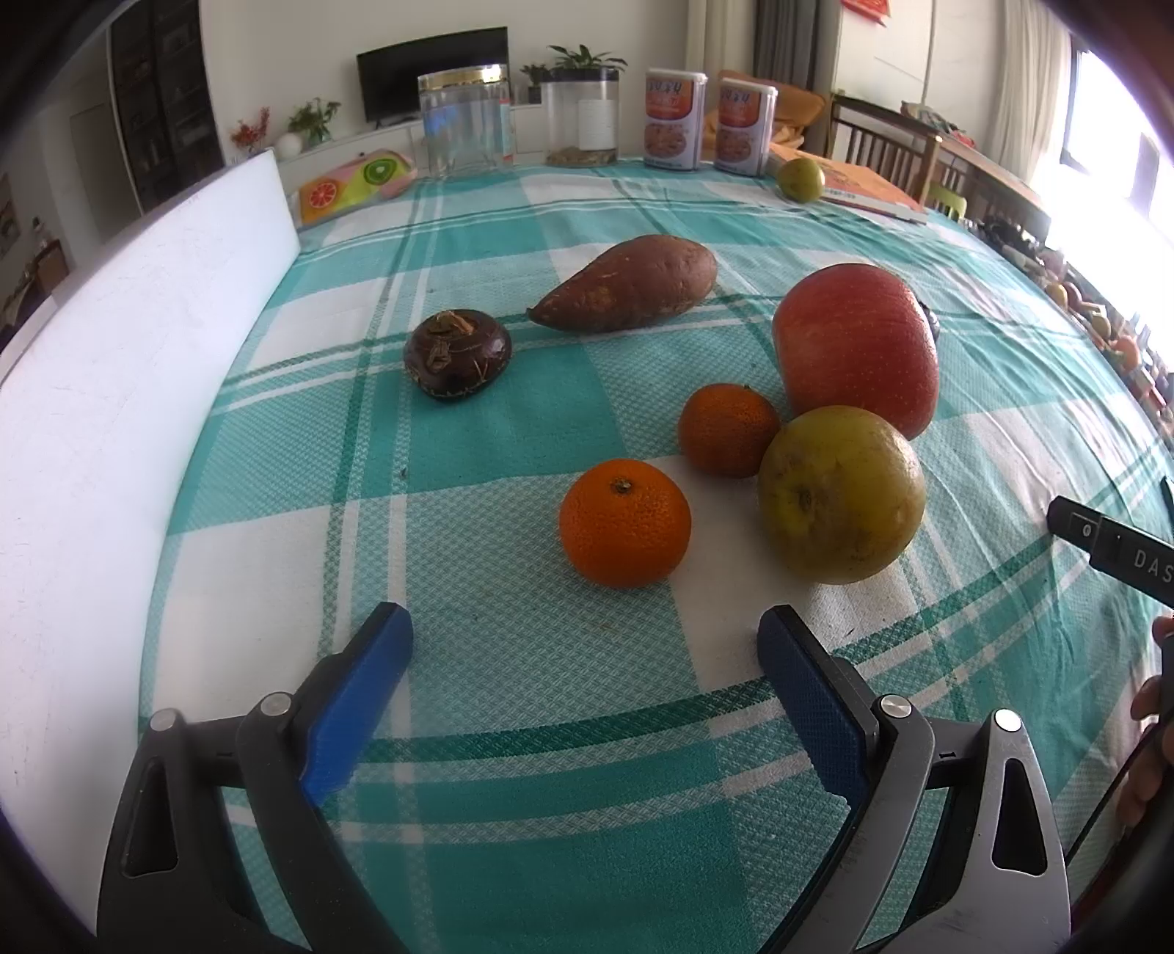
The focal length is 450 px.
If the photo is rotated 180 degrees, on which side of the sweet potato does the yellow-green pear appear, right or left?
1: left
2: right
1
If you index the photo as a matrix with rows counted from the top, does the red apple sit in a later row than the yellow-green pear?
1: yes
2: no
2
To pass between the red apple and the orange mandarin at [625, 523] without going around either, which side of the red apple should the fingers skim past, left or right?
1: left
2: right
1
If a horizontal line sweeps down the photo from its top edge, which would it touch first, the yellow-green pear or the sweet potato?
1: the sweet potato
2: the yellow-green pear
1
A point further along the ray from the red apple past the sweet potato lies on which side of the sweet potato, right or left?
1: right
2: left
2
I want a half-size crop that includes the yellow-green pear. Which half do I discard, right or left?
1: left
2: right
1
